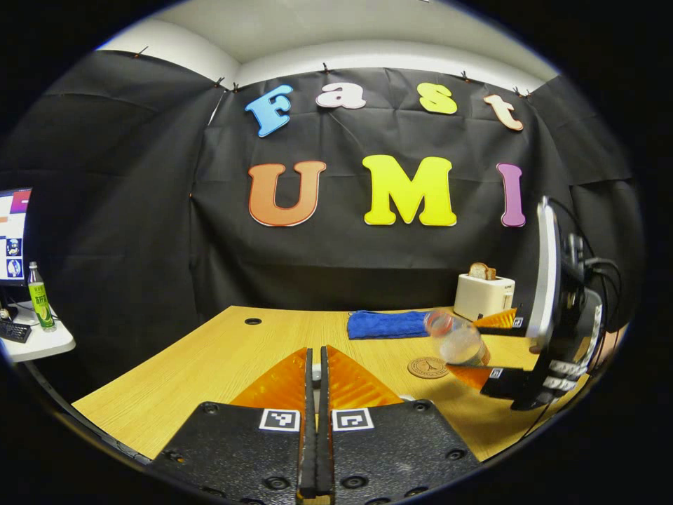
From where this photo was taken, how far away is pixel (x=186, y=139)?
Answer:
about 0.647m
What distance separates pixel (x=167, y=157) from the camera?
Answer:
about 0.574m
Is pixel (x=405, y=337) nearer the camera than pixel (x=489, y=258) is? Reply YES or NO.
Answer:
YES
